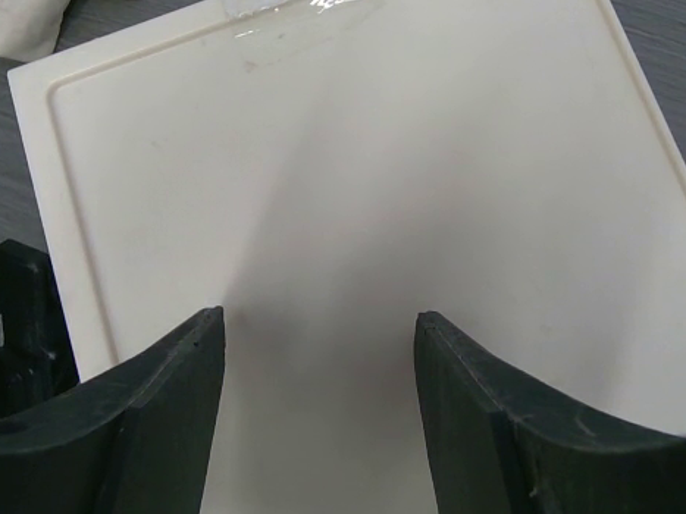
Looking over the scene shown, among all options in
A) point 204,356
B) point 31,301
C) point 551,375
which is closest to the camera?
point 204,356

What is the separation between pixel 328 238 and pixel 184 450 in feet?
0.228

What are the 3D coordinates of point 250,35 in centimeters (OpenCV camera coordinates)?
(-2.7, -6.5, 16.8)

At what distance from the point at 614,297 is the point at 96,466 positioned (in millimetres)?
130

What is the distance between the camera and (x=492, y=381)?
0.095 m

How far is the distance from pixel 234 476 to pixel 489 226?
93 millimetres

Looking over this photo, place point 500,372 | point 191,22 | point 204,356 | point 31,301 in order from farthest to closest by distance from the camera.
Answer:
point 31,301
point 191,22
point 204,356
point 500,372

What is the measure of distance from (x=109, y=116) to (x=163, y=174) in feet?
0.082

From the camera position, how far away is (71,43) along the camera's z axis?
16.98 inches

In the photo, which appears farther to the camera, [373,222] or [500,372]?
[373,222]

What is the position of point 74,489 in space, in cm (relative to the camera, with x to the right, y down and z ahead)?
(-2.9, 2.5, 6.1)

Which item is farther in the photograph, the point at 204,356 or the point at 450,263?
the point at 450,263

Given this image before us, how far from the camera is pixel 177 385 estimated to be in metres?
0.102

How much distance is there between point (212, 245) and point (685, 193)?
12.7 centimetres

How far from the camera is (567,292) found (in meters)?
0.151

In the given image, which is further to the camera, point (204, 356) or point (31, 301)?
point (31, 301)

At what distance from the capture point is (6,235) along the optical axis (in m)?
0.412

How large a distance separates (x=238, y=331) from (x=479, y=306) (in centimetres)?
6.4

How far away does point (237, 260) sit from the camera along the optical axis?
0.157 metres

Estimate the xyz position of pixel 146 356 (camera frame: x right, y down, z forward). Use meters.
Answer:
(-0.037, 0.019, 0.108)

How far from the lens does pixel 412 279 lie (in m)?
0.154

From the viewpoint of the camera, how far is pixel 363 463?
0.146 metres

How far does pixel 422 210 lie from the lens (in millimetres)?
157
